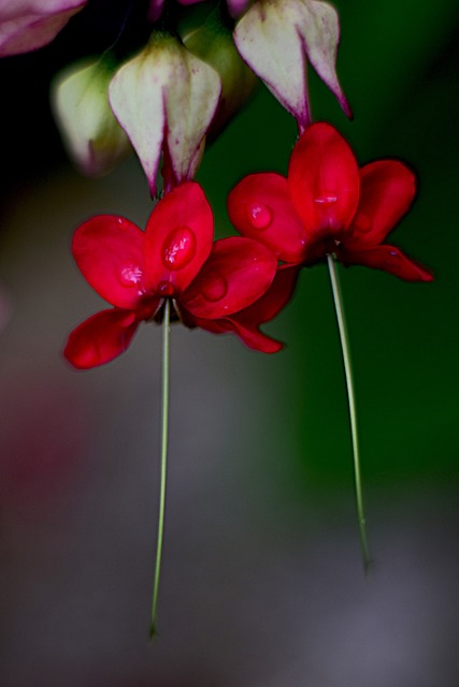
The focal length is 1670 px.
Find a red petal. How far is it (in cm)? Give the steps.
Location: (255, 313)
Edges: (213, 333), (299, 269)
Size in pixels = sqrt((299 - 213)^2 + (333 - 269)^2) = 107 px
Actual size ≈ 1.3 cm
Depth = focal length * actual size / size in pixels = 1670 * 1.3 / 107 = 20.3 cm
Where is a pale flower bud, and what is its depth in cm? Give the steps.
Location: (167, 107)
Edges: (160, 32), (171, 185)
Size in pixels = sqrt((171 - 160)^2 + (185 - 32)^2) = 153 px
Actual size ≈ 1.7 cm
Depth = focal length * actual size / size in pixels = 1670 * 1.7 / 153 = 18.6 cm
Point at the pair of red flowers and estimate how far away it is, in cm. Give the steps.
Location: (243, 261)
Edges: (69, 338), (414, 184)
Size in pixels = sqrt((414 - 69)^2 + (338 - 184)^2) = 378 px
Actual size ≈ 4.3 cm
Depth = focal length * actual size / size in pixels = 1670 * 4.3 / 378 = 19.0 cm
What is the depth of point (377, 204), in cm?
19.7
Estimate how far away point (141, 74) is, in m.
0.185
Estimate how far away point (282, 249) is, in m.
0.194
